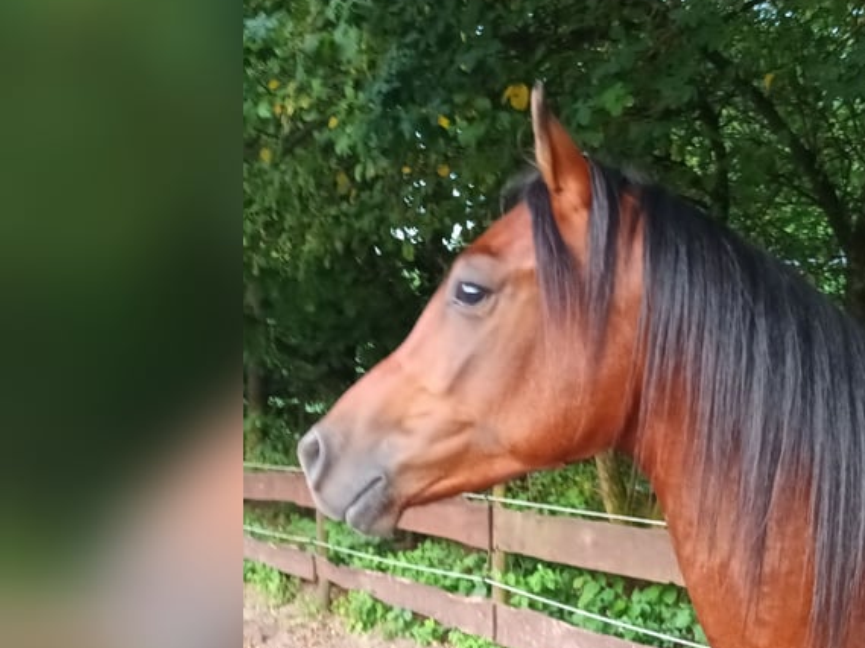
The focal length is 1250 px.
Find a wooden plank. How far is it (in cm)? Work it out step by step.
Pixel: (417, 517)
Opposite edges: (243, 481), (487, 530)
Apparent span = sqrt((487 - 243)**2 + (530 - 481)**2) = 249 px
Physical span ~ 67.0 cm
Distance = focal length * physical span / apparent span = 1250 * 67.0 / 249 = 336.3 cm
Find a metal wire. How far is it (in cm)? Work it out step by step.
Pixel: (476, 578)
Opposite edges: (243, 524), (709, 647)
Apparent span = sqrt((709 - 243)**2 + (647 - 524)**2) = 482 px
Physical span ~ 135.9 cm
Distance = focal length * physical span / apparent span = 1250 * 135.9 / 482 = 352.4 cm
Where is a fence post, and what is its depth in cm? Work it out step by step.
Pixel: (496, 552)
Opposite edges: (494, 487), (499, 603)
Apparent span = sqrt((499 - 494)**2 + (603 - 487)**2) = 116 px
Physical span ~ 32.0 cm
Distance = focal length * physical span / apparent span = 1250 * 32.0 / 116 = 344.8 cm
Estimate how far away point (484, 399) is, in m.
3.031
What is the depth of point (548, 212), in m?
3.027
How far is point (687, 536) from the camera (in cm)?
301.7
